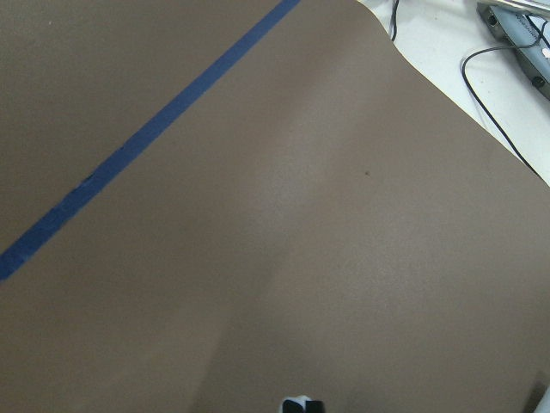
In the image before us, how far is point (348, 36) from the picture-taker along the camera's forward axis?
31.2 centimetres

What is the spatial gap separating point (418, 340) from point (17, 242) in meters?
0.23

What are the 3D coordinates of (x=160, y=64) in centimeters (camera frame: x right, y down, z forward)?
(-7.0, -8.8, 24.4)

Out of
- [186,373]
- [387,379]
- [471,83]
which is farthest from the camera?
[471,83]

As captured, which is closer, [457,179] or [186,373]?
[186,373]

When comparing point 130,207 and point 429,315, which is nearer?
point 130,207

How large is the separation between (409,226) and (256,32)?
0.563ft

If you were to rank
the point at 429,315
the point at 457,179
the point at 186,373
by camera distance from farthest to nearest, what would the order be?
the point at 457,179 > the point at 429,315 > the point at 186,373

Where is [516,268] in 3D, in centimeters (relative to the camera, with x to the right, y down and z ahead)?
(17.9, 4.4, 29.6)

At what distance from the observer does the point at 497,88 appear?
1.763 ft

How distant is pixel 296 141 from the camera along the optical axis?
0.26 meters

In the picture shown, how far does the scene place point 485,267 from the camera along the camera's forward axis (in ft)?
0.94

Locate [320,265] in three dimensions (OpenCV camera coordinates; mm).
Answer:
(27, 34, 239)

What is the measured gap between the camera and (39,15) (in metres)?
0.23

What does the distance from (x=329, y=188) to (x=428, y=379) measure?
130mm

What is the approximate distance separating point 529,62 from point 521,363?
0.46 meters

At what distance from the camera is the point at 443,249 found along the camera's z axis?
27.7 centimetres

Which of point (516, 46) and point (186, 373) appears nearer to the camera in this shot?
point (186, 373)

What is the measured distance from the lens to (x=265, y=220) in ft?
0.77

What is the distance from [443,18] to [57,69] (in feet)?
1.68

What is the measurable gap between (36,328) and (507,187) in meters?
0.34

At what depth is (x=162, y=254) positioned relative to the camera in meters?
0.21

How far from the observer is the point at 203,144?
0.777ft
